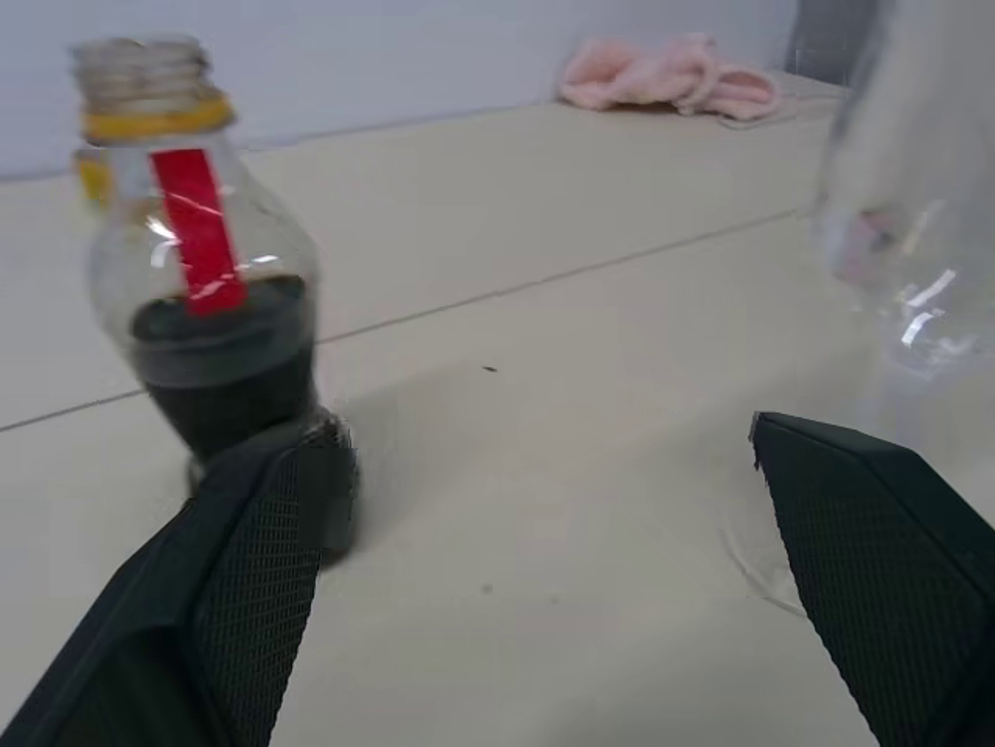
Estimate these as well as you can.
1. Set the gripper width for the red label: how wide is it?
1 centimetre
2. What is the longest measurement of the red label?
4 centimetres
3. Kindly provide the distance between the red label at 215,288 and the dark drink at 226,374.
2 centimetres
